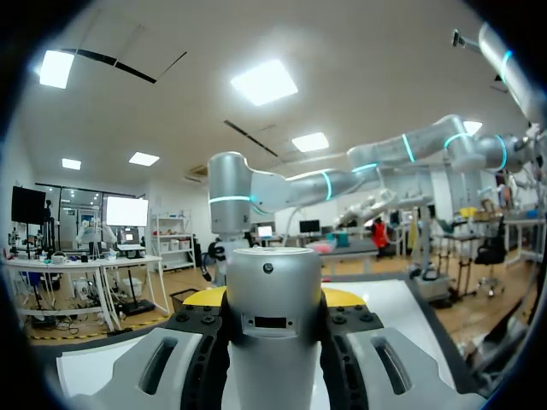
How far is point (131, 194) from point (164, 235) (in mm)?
2018

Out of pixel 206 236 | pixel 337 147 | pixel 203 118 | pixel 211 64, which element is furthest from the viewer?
pixel 206 236

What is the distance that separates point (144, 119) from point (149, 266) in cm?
362.6

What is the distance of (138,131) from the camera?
2072 mm

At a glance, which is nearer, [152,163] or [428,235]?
[428,235]

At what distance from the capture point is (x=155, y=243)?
12.833 ft

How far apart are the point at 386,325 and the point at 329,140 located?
3493mm

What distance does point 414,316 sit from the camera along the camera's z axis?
0.29 m

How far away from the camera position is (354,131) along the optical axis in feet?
9.45

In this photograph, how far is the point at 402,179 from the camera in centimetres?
403.9

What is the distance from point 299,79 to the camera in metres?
1.69

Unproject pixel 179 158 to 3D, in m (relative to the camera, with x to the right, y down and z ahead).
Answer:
(-2.122, -1.139, 3.375)

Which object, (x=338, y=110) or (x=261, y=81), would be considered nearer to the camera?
(x=261, y=81)

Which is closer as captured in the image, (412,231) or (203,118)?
(203,118)

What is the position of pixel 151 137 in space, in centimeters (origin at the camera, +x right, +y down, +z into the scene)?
(-215.5, -127.2, 236.0)

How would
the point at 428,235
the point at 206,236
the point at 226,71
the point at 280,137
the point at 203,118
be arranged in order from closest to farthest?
the point at 226,71 < the point at 428,235 < the point at 203,118 < the point at 280,137 < the point at 206,236

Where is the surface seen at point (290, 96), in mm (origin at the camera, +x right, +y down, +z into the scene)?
(161, -1489, 1998)

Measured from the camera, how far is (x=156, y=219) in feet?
12.67

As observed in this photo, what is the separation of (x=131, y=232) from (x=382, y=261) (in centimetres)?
475.9

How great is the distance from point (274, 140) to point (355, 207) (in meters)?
2.13

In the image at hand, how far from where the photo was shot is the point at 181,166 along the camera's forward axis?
12.579ft

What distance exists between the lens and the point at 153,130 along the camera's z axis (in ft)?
7.21

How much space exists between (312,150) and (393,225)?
2.98 meters
